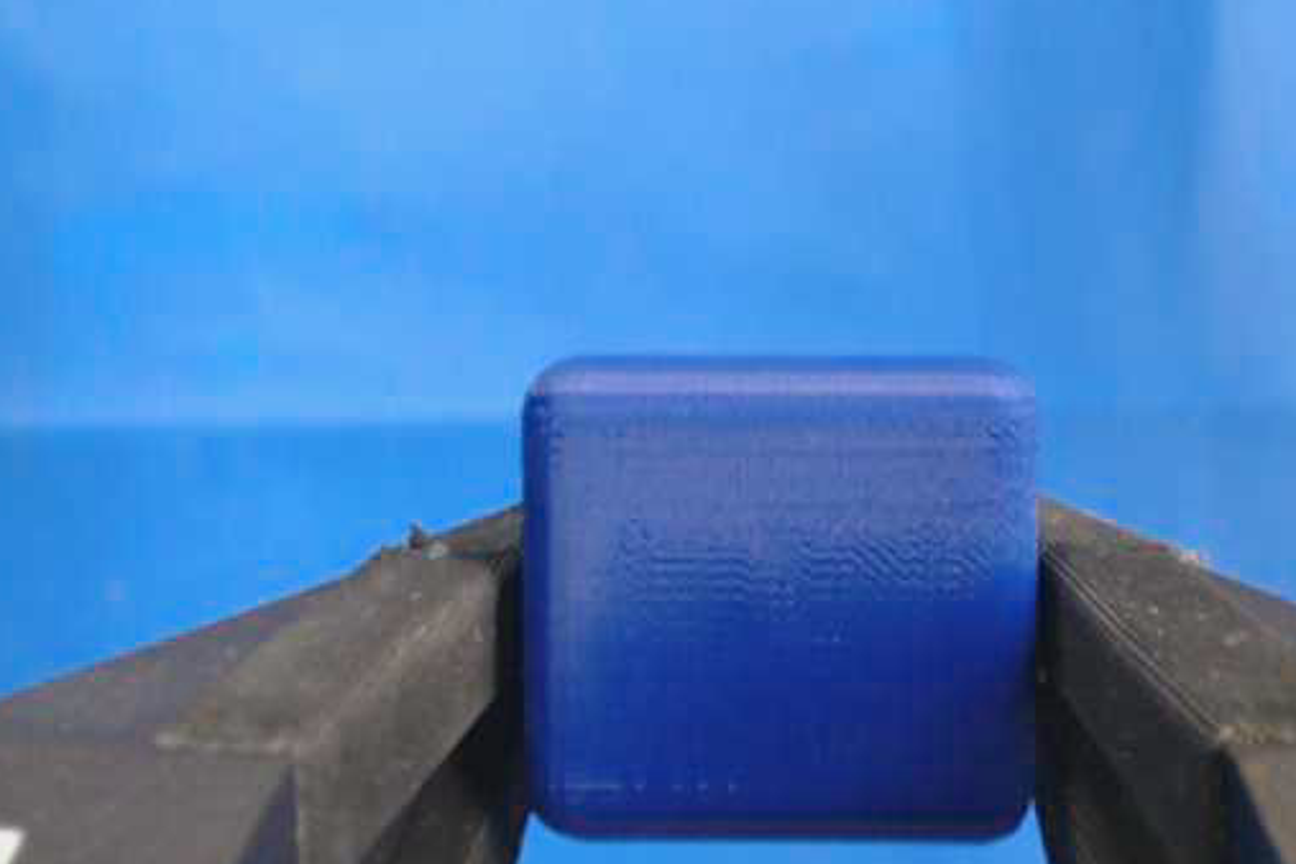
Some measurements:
the blue block depth estimate - 13.5 centimeters
the blue block width estimate - 4.2 centimeters
